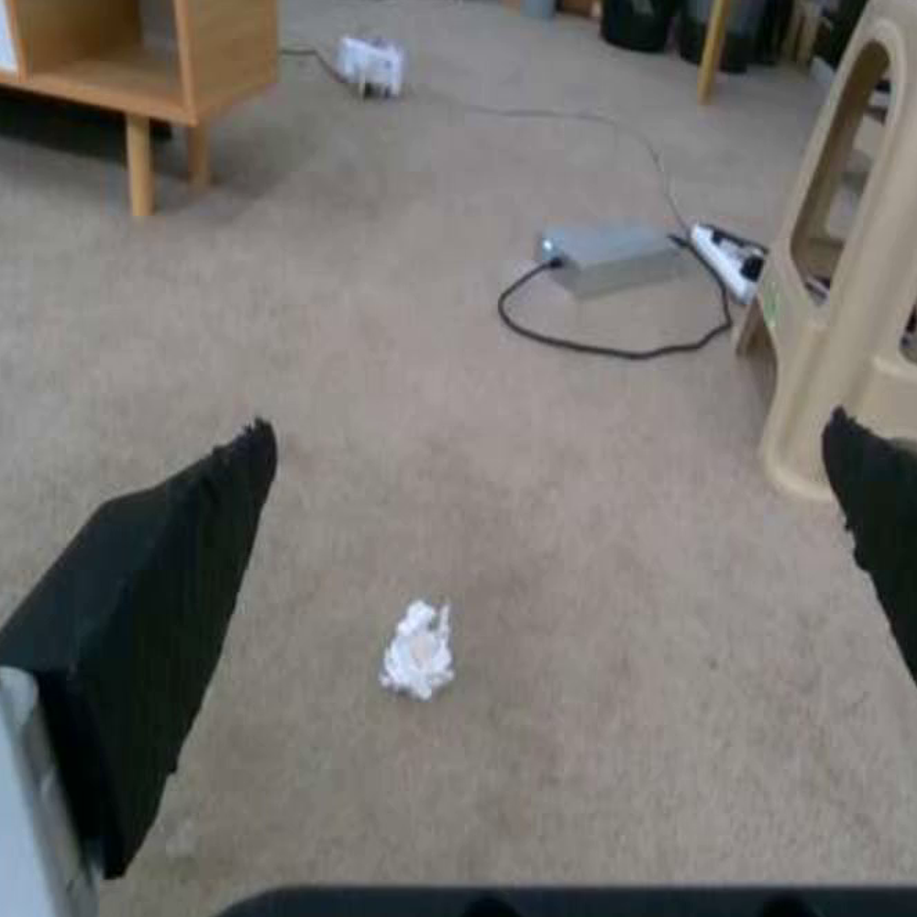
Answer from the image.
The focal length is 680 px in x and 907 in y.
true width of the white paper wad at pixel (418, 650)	55 mm.
